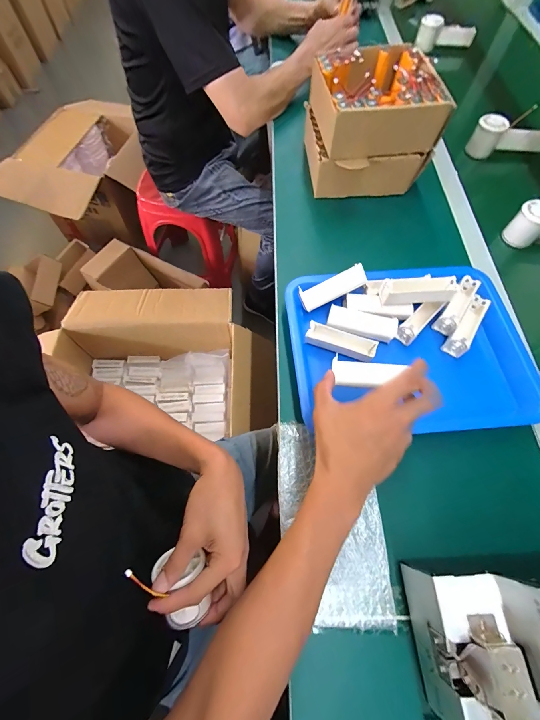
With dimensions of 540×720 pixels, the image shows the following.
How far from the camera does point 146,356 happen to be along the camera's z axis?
1.01 metres

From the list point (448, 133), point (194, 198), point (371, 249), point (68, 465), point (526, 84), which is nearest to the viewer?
point (68, 465)

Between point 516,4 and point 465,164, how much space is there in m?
0.96

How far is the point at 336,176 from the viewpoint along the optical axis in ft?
1.95

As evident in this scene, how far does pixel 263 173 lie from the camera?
121.7 cm

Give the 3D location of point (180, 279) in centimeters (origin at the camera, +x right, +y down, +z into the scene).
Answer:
(-36.2, -31.3, 119.4)

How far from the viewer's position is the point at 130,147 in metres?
1.31

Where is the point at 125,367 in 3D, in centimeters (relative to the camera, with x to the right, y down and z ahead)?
(-49.6, 3.2, 99.3)

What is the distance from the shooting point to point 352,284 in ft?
1.54

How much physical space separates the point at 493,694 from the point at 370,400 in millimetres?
243

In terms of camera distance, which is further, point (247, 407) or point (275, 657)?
point (247, 407)

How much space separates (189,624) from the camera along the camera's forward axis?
28.9cm

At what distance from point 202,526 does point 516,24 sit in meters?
1.95

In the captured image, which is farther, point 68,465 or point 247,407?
point 247,407

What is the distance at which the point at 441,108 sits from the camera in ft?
1.69

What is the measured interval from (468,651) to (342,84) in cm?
82.2

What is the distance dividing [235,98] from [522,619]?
0.97 meters

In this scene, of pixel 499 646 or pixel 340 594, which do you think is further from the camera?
pixel 340 594

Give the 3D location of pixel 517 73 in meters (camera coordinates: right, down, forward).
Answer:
(0.964, -1.109, 1.259)

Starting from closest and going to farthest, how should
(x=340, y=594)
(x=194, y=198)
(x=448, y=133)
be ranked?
(x=340, y=594) → (x=194, y=198) → (x=448, y=133)

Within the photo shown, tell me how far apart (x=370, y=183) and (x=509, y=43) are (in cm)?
129.3

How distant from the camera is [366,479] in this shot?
0.29 metres

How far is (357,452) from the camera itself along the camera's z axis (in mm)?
285
